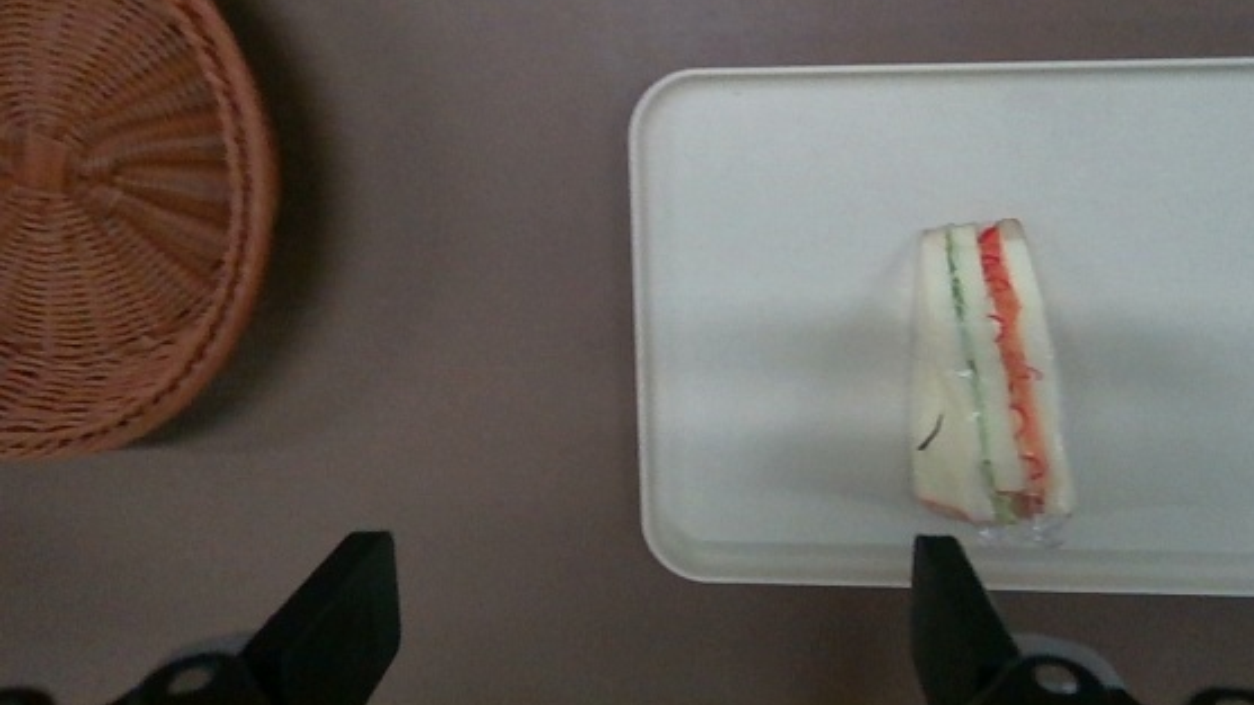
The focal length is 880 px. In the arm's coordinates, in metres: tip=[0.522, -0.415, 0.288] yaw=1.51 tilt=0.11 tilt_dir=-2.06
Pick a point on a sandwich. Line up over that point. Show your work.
Sandwich: pixel (991, 377)
Spot straight below the gripper: (757, 299)
Error right in the image ≈ 0.114 m
Error up in the image ≈ -0.034 m
Image right, in the arm's axes = (cos(yaw), sin(yaw)) = (cos(1.51), sin(1.51)) = (0.061, 0.998)
Image up, in the arm's axes = (-sin(yaw), cos(yaw)) = (-0.998, 0.061)
Move = error right × image right + error up × image up = 0.114 × (0.061, 0.998) + (-0.034) × (-0.998, 0.061) = (0.041, 0.112) m
Goal = tip + move = (0.522, -0.415) + (0.041, 0.112) = (0.563, -0.303) m
Distance to move = √(0.041² + 0.112²) = 0.119 m
Lined up before the move (within 0.02 m)? 0.119 ≥ 0.02, so no
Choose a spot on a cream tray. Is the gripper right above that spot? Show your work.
Cream tray: pixel (766, 275)
Spot straight below the gripper: (757, 299)
Error right in the image ≈ 0.005 m
Error up in the image ≈ 0.012 m
Image right, in the arm's axes = (cos(yaw), sin(yaw)) = (cos(1.51), sin(1.51)) = (0.061, 0.998)
Image up, in the arm's axes = (-sin(yaw), cos(yaw)) = (-0.998, 0.061)
Move = error right × image right + error up × image up = 0.005 × (0.061, 0.998) + 0.012 × (-0.998, 0.061) = (-0.012, 0.006) m
Goal = tip + move = (0.522, -0.415) + (-0.012, 0.006) = (0.510, -0.409) m
Distance to move = √((-0.012)² + 0.006²) = 0.013 m
Lined up (within 0.02 m)? 0.013 < 0.02, so yes
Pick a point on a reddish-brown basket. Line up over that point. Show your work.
Reddish-brown basket: pixel (113, 253)
Spot straight below the gripper: (757, 299)
Error right in the image ≈ -0.343 m
Error up in the image ≈ 0.025 m
Image right, in the arm's axes = (cos(yaw), sin(yaw)) = (cos(1.51), sin(1.51)) = (0.061, 0.998)
Image up, in the arm's axes = (-sin(yaw), cos(yaw)) = (-0.998, 0.061)
Move = error right × image right + error up × image up = -0.343 × (0.061, 0.998) + 0.025 × (-0.998, 0.061) = (-0.046, -0.341) m
Goal = tip + move = (0.522, -0.415) + (-0.046, -0.341) = (0.476, -0.756) m
Distance to move = √((-0.046)² + (-0.341)²) = 0.344 m
Lined up before the move (within 0.02 m)? 0.344 ≥ 0.02, so no
